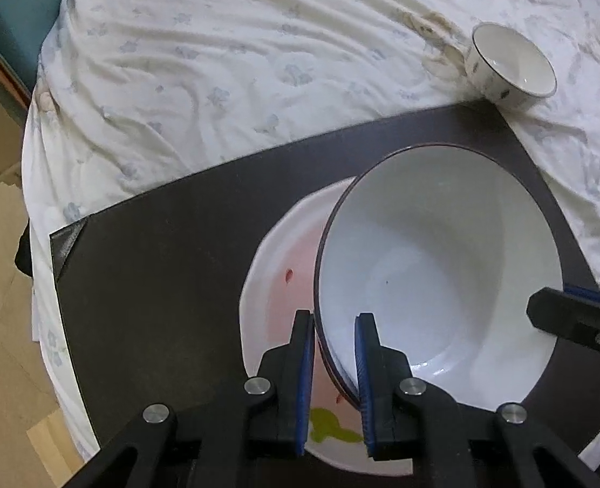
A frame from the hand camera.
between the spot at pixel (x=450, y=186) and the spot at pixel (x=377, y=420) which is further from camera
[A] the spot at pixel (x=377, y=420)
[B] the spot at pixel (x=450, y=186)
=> [B]
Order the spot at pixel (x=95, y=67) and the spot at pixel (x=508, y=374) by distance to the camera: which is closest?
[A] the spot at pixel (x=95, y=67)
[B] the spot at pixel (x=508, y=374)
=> [B]
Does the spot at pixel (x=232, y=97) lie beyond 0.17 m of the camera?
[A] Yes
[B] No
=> [A]
